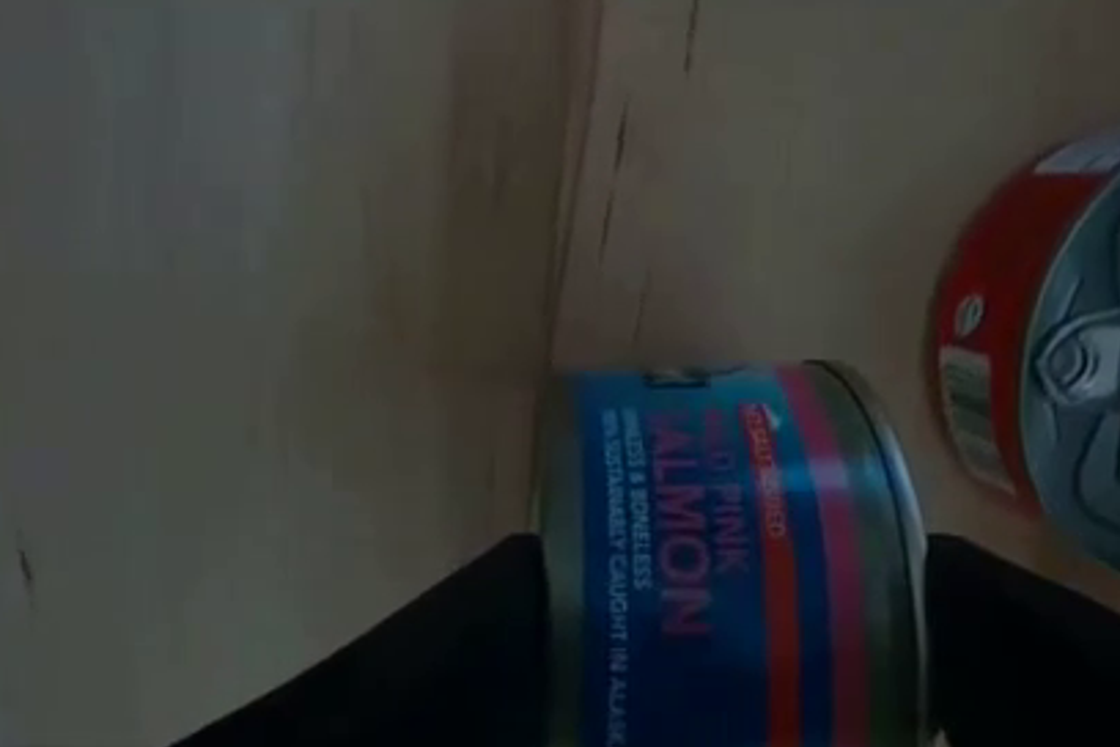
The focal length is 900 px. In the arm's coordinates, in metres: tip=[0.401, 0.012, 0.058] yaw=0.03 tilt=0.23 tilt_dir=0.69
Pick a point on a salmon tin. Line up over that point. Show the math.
Salmon tin: pixel (723, 611)
Where the gripper would land: (736, 574)
Error right in the image ≈ -0.004 m
Error up in the image ≈ 0.001 m
Image right, in the arm's axes = (cos(yaw), sin(yaw)) = (cos(0.03), sin(0.03)) = (1.000, 0.030)
Image up, in the arm's axes = (-sin(yaw), cos(yaw)) = (-0.030, 1.000)
Move = error right × image right + error up × image up = -0.004 × (1.000, 0.030) + 0.001 × (-0.030, 1.000) = (-0.004, 0.001) m
Goal = tip + move = (0.401, 0.012) + (-0.004, 0.001) = (0.397, 0.013) m
Length of the move = √((-0.004)² + 0.001²) = 0.004 m
Lined up to begin with (within 0.02 m)? 0.004 < 0.02, so yes
